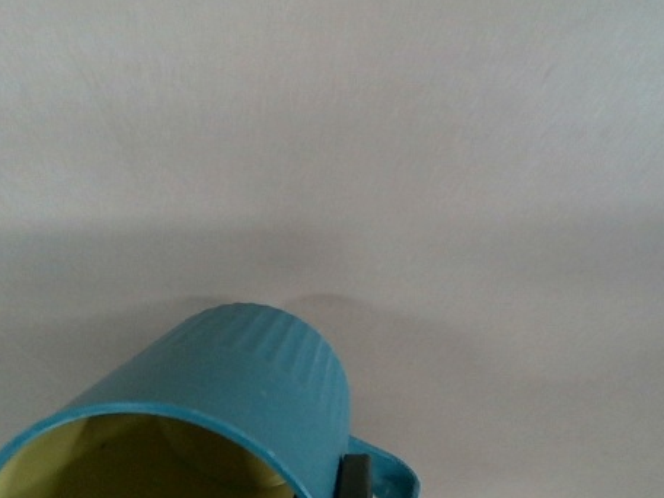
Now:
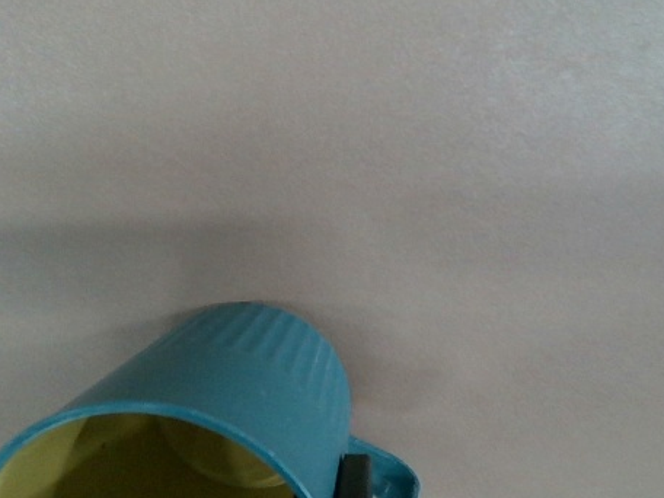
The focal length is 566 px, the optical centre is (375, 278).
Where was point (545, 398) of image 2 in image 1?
[436, 432]
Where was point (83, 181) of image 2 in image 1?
[67, 237]
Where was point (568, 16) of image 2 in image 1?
[455, 125]
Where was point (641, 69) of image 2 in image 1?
[515, 168]
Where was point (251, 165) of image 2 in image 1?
[198, 231]
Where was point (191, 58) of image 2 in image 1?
[154, 147]
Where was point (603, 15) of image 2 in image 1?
[484, 124]
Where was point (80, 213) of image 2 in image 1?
[64, 261]
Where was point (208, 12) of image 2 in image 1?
[168, 112]
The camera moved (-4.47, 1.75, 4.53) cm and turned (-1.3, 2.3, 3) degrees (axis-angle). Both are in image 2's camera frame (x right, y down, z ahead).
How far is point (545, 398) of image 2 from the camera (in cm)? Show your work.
Same point in image 1: (436, 432)
Lens distortion: small
Without the rotation = (436, 432) rotated by (1.3, -2.3, -3) degrees = (420, 415)
Parallax in x = 420 - 545 = -125 px
Pixels from centre = 420 - 375 = 45 px
Depth = (focal length * move right - pixels from centre * move ahead) / parallax = (566 * (-4.47) - 45 * 4.53) / (-125) = (-2530.02 - 203.85) / (-125) = -2733.87 / (-125) = 21.9 cm
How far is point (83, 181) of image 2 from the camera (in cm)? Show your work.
Same point in image 1: (67, 237)
Lens distortion: small
Without the rotation = (67, 237) rotated by (1.3, -2.3, -3) degrees = (34, 240)
Parallax in y = 240 - 181 = 59 px
Pixels from centre = 240 - 278 = -38 px
Depth = (focal length * move down - pixels from centre * move ahead) / parallax = (566 * 1.75 - (-38) * 4.53) / 59 = (990.5 - (-172.14)) / 59 = 1162.64 / 59 = 19.7 cm
